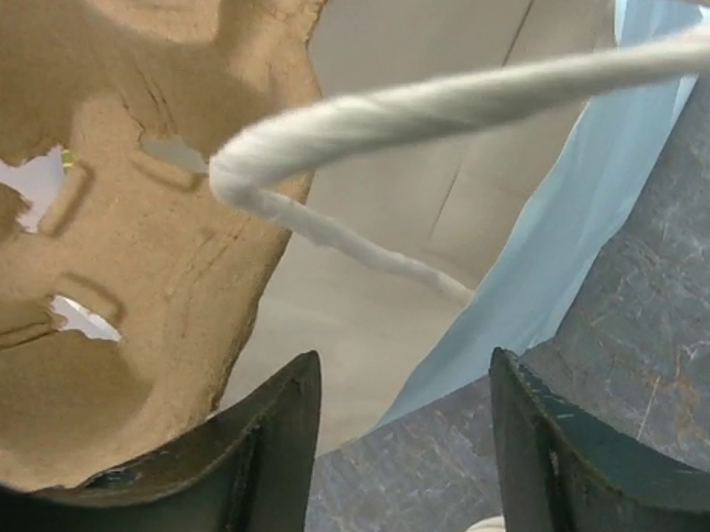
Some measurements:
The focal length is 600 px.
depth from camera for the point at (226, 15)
Around 11.7 cm.
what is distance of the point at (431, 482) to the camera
I'd estimate 44.4 cm.
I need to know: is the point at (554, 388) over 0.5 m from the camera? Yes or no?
No
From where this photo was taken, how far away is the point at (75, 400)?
Estimated at 12.6 cm.
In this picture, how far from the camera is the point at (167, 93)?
Its depth is about 13.1 cm.
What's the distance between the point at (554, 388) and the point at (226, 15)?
Best guess: 33.1 cm.
